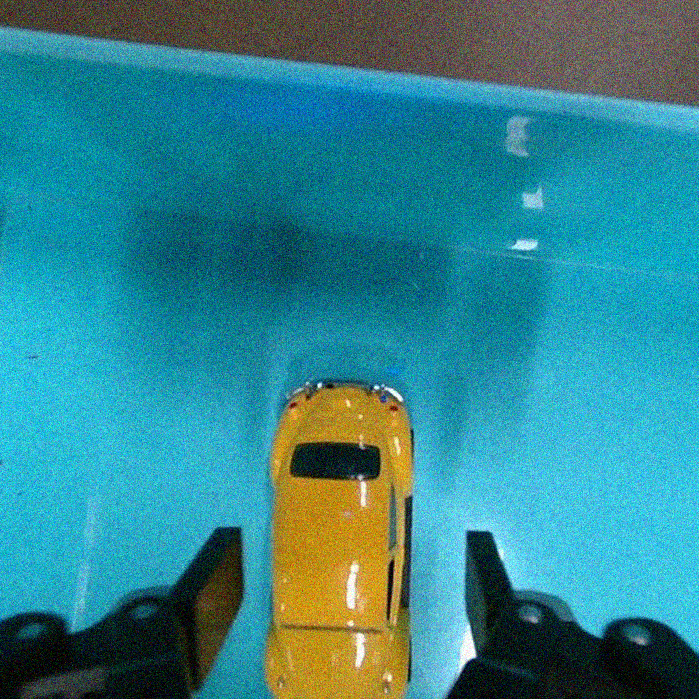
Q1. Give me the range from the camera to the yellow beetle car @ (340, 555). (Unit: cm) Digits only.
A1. 15.9

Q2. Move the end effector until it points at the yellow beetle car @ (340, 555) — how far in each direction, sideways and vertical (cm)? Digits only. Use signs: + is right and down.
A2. [-0.4, -0.3]

